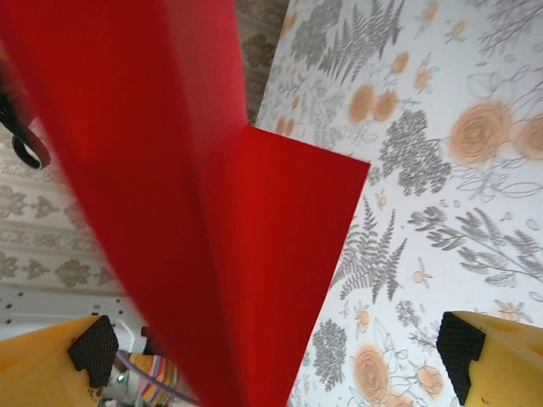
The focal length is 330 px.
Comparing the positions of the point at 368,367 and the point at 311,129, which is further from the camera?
the point at 311,129

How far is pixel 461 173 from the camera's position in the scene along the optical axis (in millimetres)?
218

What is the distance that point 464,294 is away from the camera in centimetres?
20.1

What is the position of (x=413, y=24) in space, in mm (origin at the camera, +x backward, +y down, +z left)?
(-289, -158, -123)

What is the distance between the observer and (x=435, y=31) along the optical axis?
0.26 metres

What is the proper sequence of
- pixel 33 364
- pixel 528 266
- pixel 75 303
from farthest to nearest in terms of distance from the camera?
pixel 75 303
pixel 528 266
pixel 33 364

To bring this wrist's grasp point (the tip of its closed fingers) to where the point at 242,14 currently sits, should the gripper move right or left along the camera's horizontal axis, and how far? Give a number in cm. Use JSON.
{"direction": "left", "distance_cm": 6.6}

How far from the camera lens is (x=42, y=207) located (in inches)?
25.99

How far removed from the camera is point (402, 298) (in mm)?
245

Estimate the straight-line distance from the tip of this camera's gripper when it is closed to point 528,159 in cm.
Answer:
17.6

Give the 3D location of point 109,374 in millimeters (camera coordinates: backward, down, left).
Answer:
(-90, 47, 45)

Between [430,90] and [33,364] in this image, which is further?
[430,90]

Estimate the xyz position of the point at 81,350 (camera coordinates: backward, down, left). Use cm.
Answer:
(-7.8, 3.5, 4.6)

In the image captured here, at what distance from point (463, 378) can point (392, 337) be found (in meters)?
0.18

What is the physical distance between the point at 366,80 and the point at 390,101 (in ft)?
0.17

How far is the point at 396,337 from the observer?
0.24m

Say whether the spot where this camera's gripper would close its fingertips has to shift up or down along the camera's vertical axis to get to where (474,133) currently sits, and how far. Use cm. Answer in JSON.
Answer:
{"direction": "up", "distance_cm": 8.1}

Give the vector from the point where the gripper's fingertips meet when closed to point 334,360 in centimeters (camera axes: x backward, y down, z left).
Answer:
(-21.0, 11.0, -5.5)

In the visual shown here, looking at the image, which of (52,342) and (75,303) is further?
(75,303)

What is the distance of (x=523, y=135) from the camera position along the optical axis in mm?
186

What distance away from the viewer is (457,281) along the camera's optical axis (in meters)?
0.21

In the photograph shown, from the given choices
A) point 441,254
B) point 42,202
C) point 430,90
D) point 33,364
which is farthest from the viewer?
point 42,202

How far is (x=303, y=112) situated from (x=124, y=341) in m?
0.39

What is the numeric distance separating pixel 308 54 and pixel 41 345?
1.645 feet

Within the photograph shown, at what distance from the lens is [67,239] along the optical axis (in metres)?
0.70

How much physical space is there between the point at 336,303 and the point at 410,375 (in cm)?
10.0

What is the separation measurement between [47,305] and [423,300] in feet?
1.37
